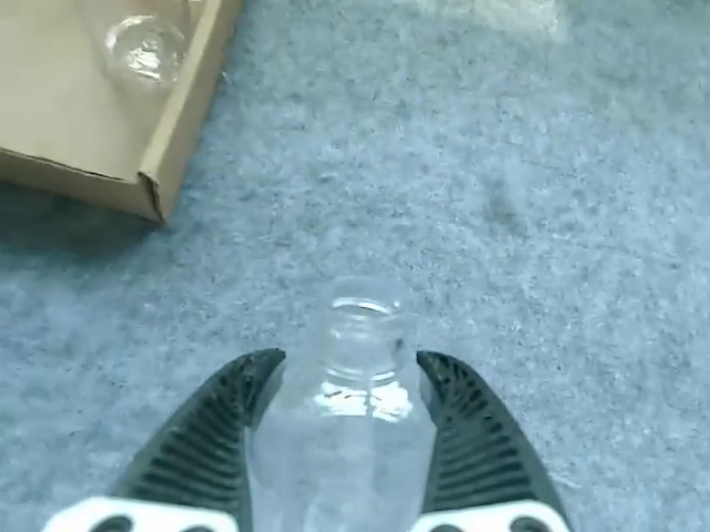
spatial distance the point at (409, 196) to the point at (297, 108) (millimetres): 65
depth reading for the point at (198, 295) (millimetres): 196
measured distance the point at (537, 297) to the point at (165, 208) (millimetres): 163
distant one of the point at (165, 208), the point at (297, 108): point at (297, 108)
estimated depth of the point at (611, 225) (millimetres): 247
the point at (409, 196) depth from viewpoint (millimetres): 227
